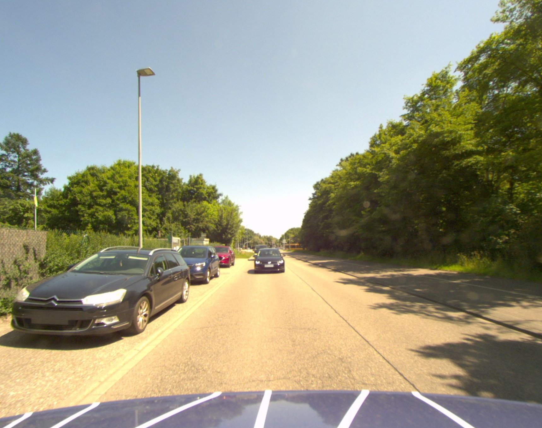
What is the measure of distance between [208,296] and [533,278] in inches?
449

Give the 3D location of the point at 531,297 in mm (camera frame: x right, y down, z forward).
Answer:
(7296, 2362, 7907)

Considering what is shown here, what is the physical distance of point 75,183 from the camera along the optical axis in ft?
137

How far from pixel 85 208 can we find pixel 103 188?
3803 mm

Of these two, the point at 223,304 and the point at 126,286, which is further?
the point at 223,304

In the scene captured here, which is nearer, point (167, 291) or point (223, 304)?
point (167, 291)

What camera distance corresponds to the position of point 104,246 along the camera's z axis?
29.6 ft

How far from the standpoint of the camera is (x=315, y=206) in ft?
210

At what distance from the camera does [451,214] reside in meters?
23.2

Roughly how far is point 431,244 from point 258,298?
18703mm

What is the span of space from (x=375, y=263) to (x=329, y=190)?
1191 inches

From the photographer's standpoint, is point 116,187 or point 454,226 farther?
point 116,187

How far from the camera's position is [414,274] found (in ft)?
47.1

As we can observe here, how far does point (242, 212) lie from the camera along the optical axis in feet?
171

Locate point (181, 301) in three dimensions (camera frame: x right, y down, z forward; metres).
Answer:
(-2.38, 2.32, 7.33)

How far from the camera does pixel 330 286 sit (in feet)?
36.1

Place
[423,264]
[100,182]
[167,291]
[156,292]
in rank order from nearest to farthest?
[156,292]
[167,291]
[423,264]
[100,182]

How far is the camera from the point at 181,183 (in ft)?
141

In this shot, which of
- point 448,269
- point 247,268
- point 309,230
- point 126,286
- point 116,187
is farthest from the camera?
point 309,230

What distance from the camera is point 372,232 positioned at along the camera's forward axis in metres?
27.8

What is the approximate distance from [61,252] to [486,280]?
572 inches

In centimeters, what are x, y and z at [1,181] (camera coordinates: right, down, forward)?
(-4072, -475, 4382)

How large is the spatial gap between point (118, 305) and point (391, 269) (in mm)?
16272
